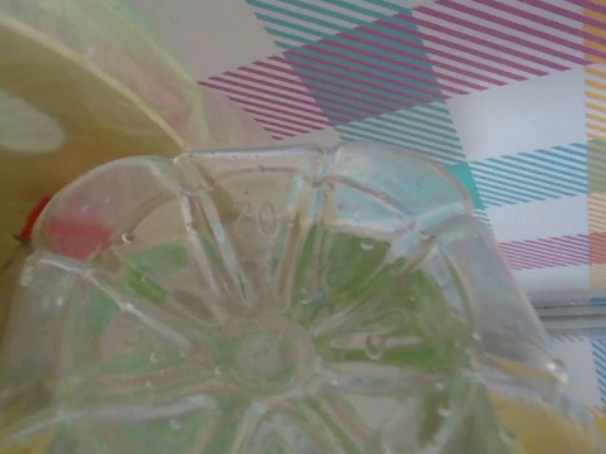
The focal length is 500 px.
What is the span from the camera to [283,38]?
0.321 m

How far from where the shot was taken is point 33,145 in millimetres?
150

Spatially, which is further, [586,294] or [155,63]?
[586,294]

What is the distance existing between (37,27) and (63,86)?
0.020 metres

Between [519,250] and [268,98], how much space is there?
1.204 feet

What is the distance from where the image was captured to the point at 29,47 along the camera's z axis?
4.24 inches

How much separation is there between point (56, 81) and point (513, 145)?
1.215 ft

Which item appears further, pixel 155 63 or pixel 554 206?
pixel 554 206

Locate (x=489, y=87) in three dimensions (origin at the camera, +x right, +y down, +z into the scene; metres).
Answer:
(0.129, -0.097, 0.350)

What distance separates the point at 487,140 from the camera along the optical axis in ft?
1.325

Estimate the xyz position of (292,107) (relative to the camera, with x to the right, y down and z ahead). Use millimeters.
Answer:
(-9, -93, 384)

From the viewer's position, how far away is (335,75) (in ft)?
1.142

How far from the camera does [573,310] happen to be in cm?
73.2

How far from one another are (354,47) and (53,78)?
240 mm

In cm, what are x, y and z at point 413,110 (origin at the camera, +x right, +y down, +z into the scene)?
(8.3, -8.8, 37.7)

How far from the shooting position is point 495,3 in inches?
11.39

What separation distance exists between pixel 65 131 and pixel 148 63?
3.4 centimetres

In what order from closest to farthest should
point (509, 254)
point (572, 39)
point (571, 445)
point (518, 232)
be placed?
1. point (571, 445)
2. point (572, 39)
3. point (518, 232)
4. point (509, 254)

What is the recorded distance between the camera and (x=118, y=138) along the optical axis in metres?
0.145

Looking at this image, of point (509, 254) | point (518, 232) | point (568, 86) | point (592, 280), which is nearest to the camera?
point (568, 86)

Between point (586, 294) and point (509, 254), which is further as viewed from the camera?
point (586, 294)

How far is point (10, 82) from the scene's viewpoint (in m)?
0.119

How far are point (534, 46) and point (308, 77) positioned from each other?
0.145 m
